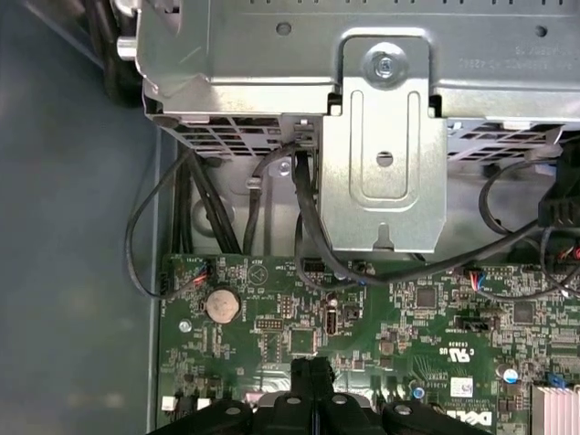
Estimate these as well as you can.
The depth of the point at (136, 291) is 7.7 inches.
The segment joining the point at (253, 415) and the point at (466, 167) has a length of 8.0 inches.
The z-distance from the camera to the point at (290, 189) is 9.3 inches.
